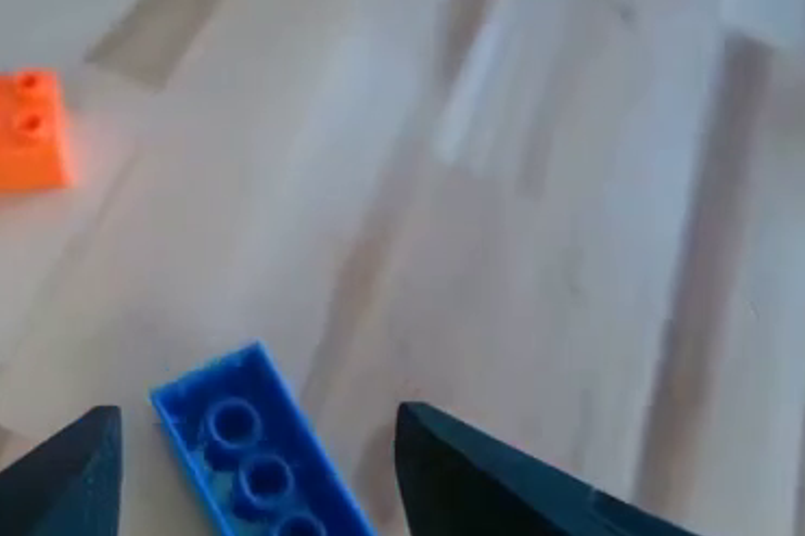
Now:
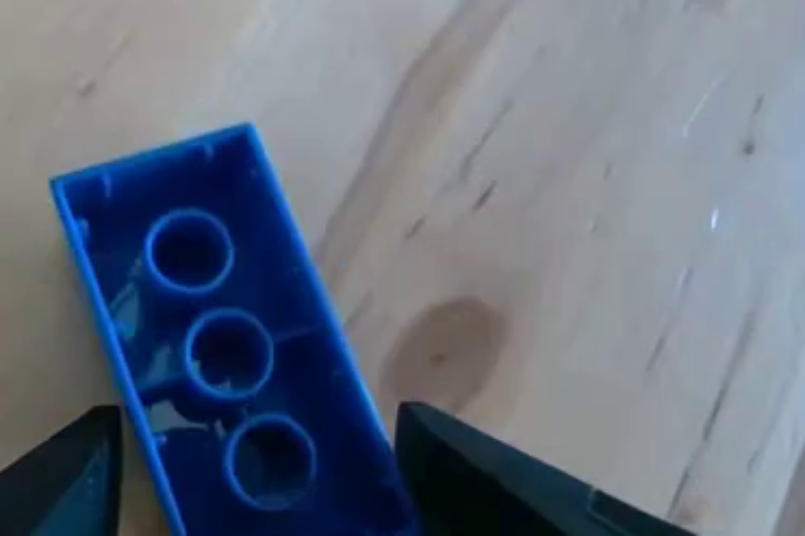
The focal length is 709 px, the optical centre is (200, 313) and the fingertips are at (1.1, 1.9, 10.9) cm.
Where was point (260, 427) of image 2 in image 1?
[290, 520]
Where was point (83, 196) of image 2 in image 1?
[169, 399]
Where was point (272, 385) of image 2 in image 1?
[294, 494]
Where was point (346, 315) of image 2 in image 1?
[328, 442]
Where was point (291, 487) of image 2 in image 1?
out of view
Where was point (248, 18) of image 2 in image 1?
[235, 254]
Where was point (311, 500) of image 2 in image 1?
out of view
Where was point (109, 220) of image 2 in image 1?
[185, 410]
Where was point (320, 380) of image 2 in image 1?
[315, 487]
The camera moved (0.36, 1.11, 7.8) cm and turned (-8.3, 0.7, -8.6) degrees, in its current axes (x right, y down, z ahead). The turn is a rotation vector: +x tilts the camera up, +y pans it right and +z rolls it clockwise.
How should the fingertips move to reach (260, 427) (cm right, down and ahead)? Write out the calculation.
Same point in image 1: (290, 520)
Lens distortion: small, but the parallax is too slight for a reliable depth
Depth by eye ≈ 9.9 cm
Right of the camera = (x - centre x) · depth / focal length = (260 - 200) · 9.9 / 709 = 0.8 cm
Down from the camera = (y - centre y) · depth / focal length = (427 - 313) · 9.9 / 709 = 1.6 cm
From the fingertips = (right, down, depth) - fingertips = (0.8, 1.6, 9.9) - (1.1, 1.9, 10.9) = (-0.3, -0.3, -1.0) cm
Between the fingers? yes
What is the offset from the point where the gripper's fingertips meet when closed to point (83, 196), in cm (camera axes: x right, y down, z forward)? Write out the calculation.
Same point in image 1: (169, 399)
Lens distortion: small
Corrected for the turn = (169, 399) rotated by (8.3, -0.7, 8.6) degrees = (156, 290)
Disparity in y = 290 - 196 = 94 px
Pixels from centre = 290 - 313 = -23 px
Depth = (focal length · move down - pixels from centre · move ahead) / disparity = (709 · 1.11 - (-23) · 7.8) / 94 = (786.99 - (-179.4)) / 94 = 966.39 / 94 = 10.3 cm
Right of the camera = (x - centre x) · depth / focal length = (83 - 200) · 10.3 / 709 = -1.7 cm
Down from the camera = (y - centre y) · depth / focal length = (196 - 313) · 10.3 / 709 = -1.7 cm
From the fingertips = (right, down, depth) - fingertips = (-1.7, -1.7, 10.3) - (1.1, 1.9, 10.9) = (-2.8, -3.6, -0.6) cm
Between the fingers? no
